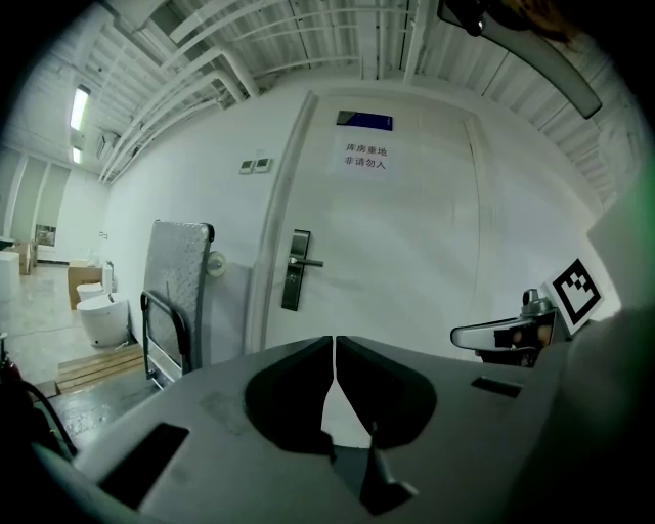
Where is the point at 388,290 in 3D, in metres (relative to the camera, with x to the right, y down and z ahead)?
(0.222, 0.108, 0.558)

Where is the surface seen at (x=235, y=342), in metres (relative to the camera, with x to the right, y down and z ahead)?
(-0.476, 0.411, 0.663)

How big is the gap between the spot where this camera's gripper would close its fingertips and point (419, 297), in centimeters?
55.3

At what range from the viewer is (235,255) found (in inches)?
26.55

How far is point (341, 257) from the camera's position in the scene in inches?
23.07

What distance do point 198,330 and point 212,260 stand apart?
12.28 inches

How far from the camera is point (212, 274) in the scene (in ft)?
2.018

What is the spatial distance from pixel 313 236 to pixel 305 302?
10.35 inches

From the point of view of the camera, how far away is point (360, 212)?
57.9 cm

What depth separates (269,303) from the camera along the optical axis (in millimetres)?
620

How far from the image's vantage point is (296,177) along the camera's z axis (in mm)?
621

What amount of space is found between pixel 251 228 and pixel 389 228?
601 millimetres

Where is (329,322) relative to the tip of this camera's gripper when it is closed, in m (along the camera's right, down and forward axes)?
(-0.011, 0.188, 0.474)

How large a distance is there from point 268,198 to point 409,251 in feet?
2.112

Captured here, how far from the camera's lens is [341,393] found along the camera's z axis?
21.63 inches

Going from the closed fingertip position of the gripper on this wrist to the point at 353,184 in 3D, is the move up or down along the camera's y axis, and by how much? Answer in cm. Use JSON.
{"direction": "up", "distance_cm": 36.6}

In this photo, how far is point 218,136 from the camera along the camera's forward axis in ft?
2.476

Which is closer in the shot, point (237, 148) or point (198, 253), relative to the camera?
point (198, 253)

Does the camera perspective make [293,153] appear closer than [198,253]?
No

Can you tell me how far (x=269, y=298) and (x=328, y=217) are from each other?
0.414 meters

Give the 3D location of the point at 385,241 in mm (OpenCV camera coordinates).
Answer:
(211, -79, 565)

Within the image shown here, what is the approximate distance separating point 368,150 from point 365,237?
0.395 metres

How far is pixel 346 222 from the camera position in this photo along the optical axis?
1.923ft

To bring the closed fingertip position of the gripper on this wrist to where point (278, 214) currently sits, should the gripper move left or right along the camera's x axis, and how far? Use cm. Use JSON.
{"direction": "left", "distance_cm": 22.6}
